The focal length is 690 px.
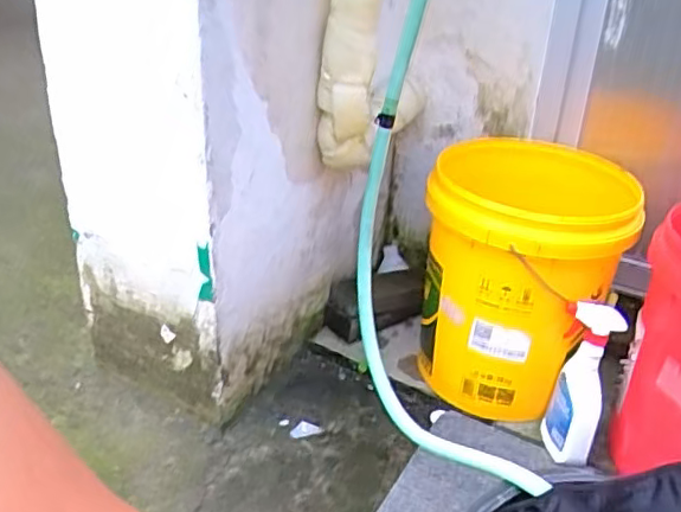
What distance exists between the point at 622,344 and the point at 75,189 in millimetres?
889

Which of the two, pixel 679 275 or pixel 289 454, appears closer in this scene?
pixel 679 275

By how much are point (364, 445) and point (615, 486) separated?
39.8cm

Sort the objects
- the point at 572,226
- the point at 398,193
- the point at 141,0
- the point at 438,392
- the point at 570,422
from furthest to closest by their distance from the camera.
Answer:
the point at 398,193, the point at 438,392, the point at 570,422, the point at 572,226, the point at 141,0

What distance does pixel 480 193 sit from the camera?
0.973 metres

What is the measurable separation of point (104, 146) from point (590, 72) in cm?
76.9

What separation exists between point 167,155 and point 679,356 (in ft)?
2.343

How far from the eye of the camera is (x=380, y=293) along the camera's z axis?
1334mm

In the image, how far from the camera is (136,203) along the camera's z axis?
94.9 cm

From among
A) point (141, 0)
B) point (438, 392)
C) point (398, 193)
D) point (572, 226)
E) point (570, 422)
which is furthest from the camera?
point (398, 193)

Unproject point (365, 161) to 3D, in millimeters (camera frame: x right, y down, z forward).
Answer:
(38, -142, 1046)

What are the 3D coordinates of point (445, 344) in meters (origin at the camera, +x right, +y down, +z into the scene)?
(0.168, 0.141, 1.101)

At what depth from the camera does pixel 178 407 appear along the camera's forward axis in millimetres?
1083

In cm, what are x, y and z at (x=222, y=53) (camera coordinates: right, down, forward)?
(-14.1, -24.0, 82.6)

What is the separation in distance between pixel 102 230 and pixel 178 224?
148 mm

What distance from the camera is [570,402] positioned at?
40.36 inches

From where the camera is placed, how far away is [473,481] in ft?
3.243

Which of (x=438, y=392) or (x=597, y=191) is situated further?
(x=438, y=392)

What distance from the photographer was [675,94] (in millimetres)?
1080

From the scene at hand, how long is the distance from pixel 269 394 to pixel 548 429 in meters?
0.442

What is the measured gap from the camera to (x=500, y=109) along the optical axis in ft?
3.778

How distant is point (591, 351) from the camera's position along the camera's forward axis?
98.8 cm

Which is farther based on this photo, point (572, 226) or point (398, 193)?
point (398, 193)
